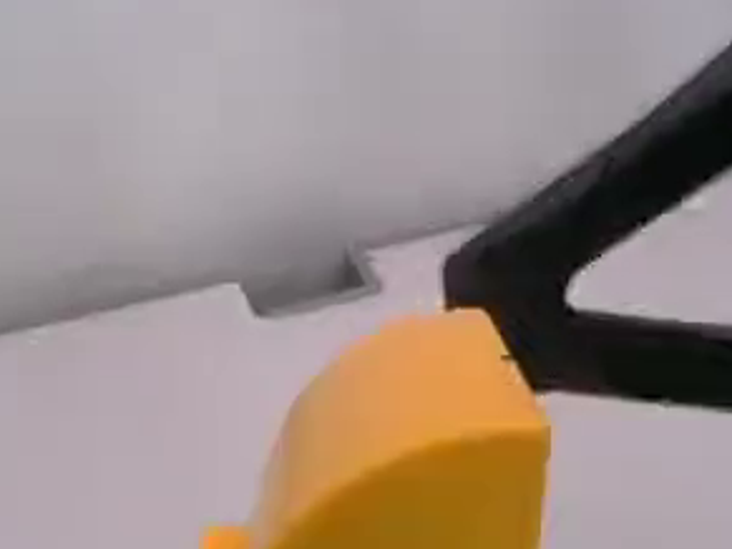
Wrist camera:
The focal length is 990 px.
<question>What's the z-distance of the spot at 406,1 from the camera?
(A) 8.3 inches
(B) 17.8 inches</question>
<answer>(B) 17.8 inches</answer>
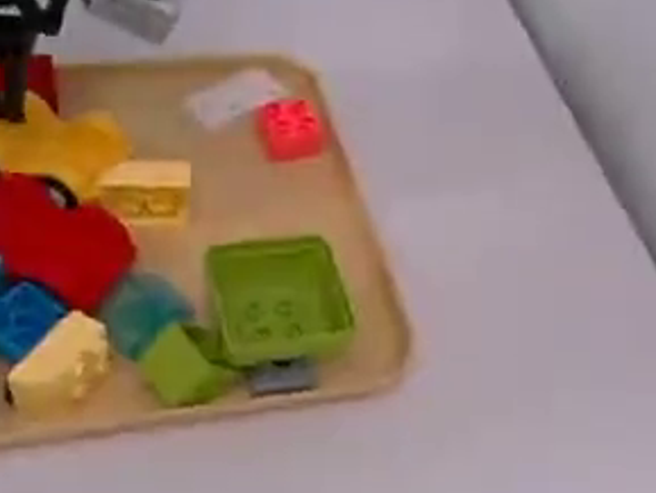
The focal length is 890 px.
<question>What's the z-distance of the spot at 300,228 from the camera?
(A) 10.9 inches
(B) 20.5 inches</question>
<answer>(B) 20.5 inches</answer>
